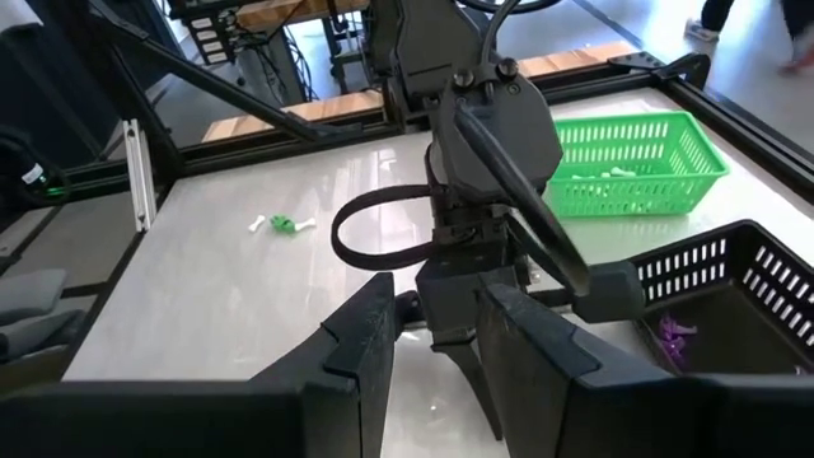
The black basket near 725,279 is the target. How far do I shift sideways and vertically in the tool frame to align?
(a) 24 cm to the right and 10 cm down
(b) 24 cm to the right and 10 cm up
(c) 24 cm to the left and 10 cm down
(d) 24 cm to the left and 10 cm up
(a) 24 cm to the right and 10 cm down
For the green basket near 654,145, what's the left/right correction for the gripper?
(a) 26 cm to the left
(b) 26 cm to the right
(b) 26 cm to the right
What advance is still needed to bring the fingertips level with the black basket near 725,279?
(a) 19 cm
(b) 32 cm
(a) 19 cm
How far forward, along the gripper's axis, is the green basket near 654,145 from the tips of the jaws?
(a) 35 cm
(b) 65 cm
(a) 35 cm
